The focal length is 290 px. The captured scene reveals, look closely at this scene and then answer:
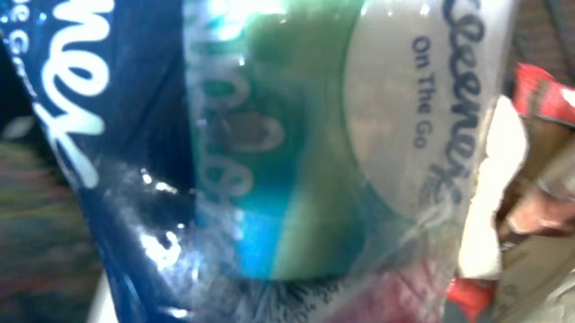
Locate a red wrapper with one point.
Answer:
[540, 87]

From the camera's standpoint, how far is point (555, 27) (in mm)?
396
